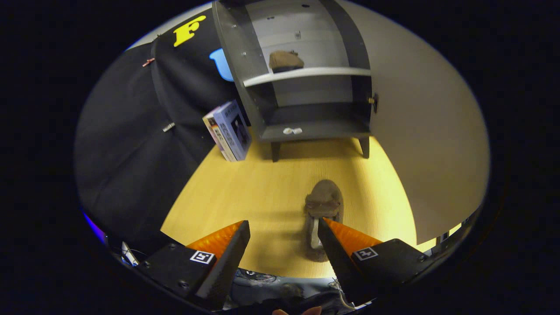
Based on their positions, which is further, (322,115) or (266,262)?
(322,115)

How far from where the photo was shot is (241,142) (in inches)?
22.60

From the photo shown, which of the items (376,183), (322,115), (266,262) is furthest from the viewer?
(322,115)

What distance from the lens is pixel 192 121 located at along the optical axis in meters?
0.730

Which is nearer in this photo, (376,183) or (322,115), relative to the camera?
(376,183)

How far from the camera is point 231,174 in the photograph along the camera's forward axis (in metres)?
0.542

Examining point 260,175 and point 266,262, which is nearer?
point 266,262

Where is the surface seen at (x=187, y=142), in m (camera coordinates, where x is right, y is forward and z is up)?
(-0.644, 0.804, 0.157)

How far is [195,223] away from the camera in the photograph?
382 mm

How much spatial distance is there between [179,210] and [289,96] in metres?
0.738

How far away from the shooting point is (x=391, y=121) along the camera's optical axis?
9.36 inches

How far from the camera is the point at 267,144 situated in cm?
64.2

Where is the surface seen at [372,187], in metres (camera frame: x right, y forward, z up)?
(0.265, 0.364, -0.083)

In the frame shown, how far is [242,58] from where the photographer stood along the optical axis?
28.3cm

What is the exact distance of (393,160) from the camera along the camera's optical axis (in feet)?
0.861

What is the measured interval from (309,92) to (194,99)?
0.641 meters

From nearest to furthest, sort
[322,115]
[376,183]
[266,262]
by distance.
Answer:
1. [266,262]
2. [376,183]
3. [322,115]

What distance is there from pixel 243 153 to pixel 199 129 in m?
0.450

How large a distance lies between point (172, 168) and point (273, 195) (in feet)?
2.433

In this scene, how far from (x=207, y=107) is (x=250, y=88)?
1.575 ft

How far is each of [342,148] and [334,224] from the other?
44.8 cm

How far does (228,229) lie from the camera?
11.8cm

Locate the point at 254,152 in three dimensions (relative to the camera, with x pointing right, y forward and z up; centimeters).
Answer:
(-12.7, 61.5, 5.2)
